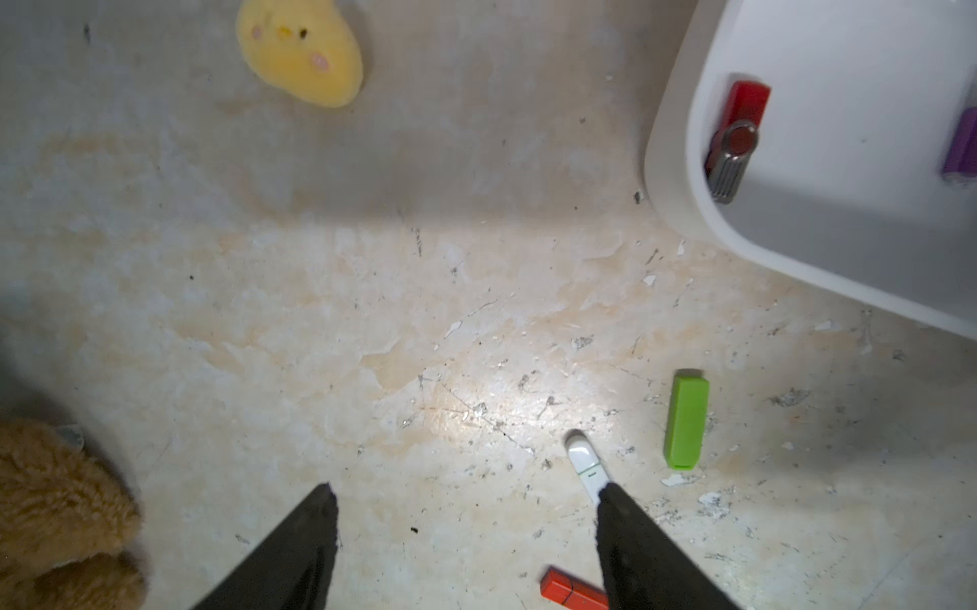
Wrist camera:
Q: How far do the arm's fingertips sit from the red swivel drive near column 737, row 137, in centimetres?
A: From the fingertips, the distance to the red swivel drive near column 737, row 137 comes to 20.5cm.
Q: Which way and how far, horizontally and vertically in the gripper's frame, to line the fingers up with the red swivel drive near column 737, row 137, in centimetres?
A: The alignment correction needed for the red swivel drive near column 737, row 137 in the tool frame is 13.5cm right and 8.1cm up.
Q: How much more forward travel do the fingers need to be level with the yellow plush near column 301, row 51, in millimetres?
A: The along-axis distance from the fingertips to the yellow plush near column 301, row 51 works out to 139mm.
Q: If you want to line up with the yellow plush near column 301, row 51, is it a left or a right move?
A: With the gripper as reference, the yellow plush near column 301, row 51 sits to the left.
